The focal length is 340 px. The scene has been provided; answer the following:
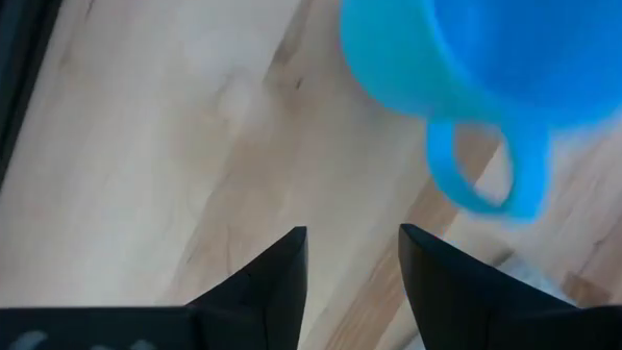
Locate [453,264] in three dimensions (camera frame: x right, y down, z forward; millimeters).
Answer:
(32, 20, 74)

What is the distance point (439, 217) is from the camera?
0.195 m

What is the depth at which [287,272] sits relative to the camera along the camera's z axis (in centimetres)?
7.3

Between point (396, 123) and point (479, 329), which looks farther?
point (396, 123)

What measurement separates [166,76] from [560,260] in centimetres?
25.5

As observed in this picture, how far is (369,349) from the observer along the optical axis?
0.212 metres

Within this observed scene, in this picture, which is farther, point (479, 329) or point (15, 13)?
point (15, 13)

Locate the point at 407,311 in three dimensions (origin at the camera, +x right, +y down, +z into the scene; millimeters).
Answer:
(61, 86, 208)

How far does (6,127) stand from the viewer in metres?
0.164

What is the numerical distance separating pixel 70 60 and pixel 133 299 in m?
0.129

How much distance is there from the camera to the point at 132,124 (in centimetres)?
17.2

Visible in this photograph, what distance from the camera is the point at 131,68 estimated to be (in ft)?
0.545

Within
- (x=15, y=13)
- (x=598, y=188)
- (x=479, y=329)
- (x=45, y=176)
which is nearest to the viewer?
(x=479, y=329)

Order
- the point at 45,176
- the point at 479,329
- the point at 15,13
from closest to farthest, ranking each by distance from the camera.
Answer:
the point at 479,329, the point at 15,13, the point at 45,176

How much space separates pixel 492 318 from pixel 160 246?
17.4 cm

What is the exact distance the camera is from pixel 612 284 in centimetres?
21.5

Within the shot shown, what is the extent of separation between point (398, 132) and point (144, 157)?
13.4 cm

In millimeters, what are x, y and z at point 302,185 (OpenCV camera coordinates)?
(-4, 6, 185)

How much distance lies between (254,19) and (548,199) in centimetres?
19.6

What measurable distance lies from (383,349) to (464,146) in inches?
5.38

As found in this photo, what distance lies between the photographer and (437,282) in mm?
77

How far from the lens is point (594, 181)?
0.198m
